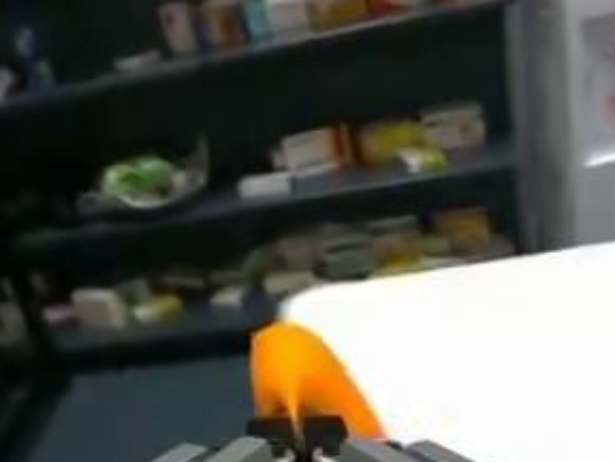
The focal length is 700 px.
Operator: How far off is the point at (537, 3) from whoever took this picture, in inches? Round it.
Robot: Looks like 65in.
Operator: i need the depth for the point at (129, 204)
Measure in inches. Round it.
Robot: 71in.
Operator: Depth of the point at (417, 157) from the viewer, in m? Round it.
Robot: Estimated at 1.76m.
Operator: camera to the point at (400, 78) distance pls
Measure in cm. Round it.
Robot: The camera is 192cm from the point at (400, 78).
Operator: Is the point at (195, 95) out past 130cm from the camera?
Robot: yes
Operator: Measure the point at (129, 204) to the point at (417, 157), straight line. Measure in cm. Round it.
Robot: Estimated: 74cm.
